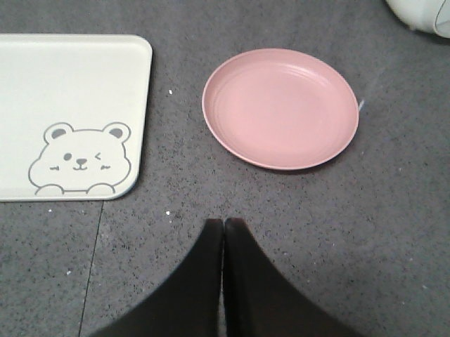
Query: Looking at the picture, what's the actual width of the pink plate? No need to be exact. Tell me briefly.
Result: Width-wise, the pink plate comes in at 196 mm.
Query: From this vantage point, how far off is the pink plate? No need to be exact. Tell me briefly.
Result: Relative to the camera, the pink plate sits at a depth of 469 mm.
